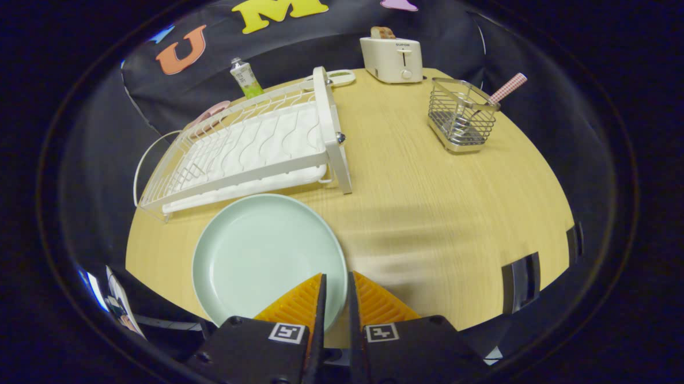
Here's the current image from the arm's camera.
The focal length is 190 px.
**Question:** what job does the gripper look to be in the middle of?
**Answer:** It looks like it's handling a plate next to a dish rack, either about to pick it up or having just put it down.

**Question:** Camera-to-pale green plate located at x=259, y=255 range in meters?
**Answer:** About 0.185 meters.

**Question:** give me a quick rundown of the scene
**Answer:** A gripper with orange fingers is over a light wood table, next to a pale green plate. A white dish rack sits on the left, with a toaster at the back and a small wire basket with a handle on the right. Dark fabric hangs behind the table with colorful letters on it.

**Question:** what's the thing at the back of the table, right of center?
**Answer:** It's a cream-colored toaster with what looks like bread sticking out of the top.

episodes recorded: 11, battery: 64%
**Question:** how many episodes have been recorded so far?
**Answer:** 11 episodes have been recorded.

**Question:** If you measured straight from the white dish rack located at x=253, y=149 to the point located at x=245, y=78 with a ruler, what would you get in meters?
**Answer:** About 0.326 meters.

